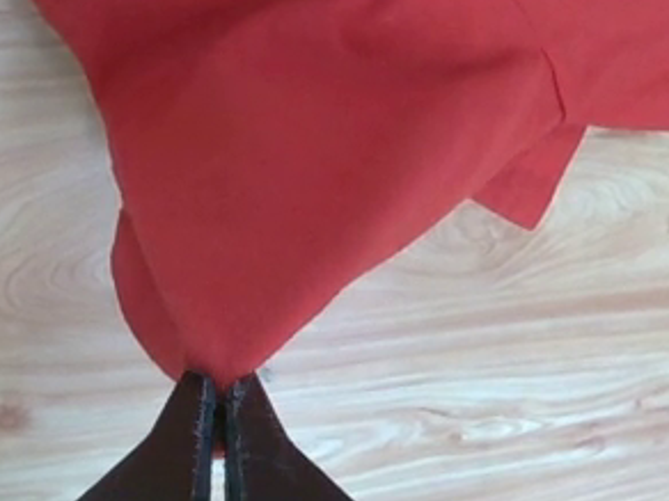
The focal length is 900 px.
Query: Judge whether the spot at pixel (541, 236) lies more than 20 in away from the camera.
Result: no
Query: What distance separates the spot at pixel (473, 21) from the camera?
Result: roughly 11.1 in
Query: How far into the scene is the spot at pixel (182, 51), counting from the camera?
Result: roughly 9.3 in
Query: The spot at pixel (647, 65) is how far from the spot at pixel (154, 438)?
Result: roughly 10.6 in
